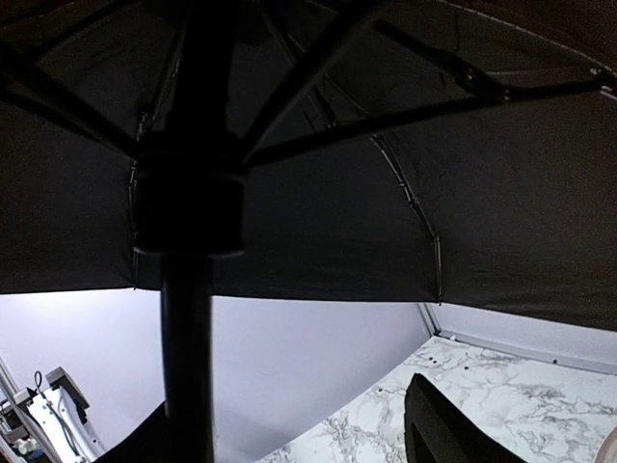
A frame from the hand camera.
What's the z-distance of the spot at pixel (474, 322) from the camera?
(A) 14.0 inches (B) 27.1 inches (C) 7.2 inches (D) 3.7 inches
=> (B) 27.1 inches
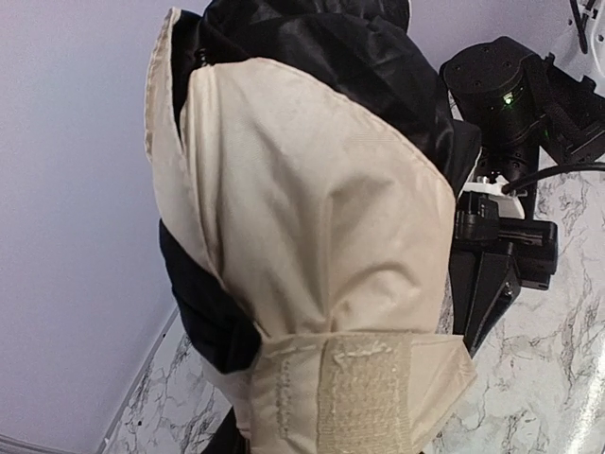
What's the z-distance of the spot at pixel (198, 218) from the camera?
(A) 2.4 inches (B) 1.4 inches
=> (A) 2.4 inches
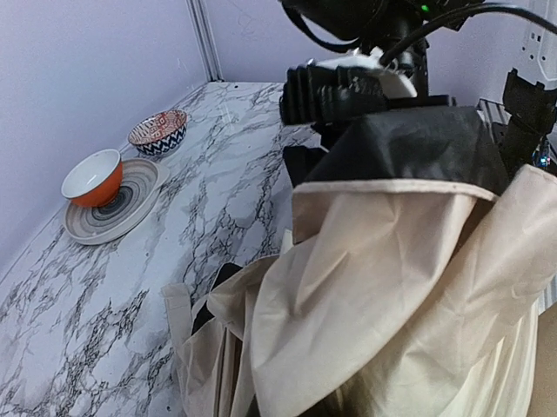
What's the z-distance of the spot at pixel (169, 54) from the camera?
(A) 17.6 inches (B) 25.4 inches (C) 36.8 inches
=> (B) 25.4 inches
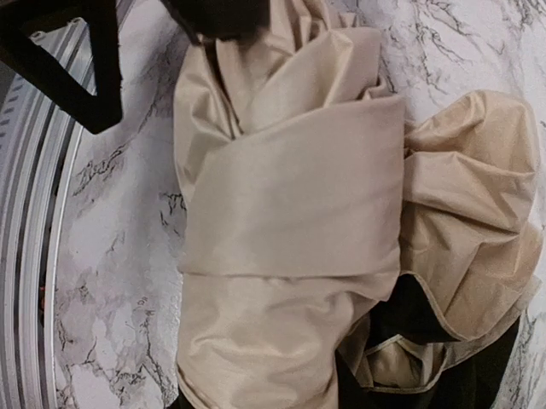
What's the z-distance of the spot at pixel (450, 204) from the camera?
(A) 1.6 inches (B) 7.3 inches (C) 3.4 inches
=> (C) 3.4 inches
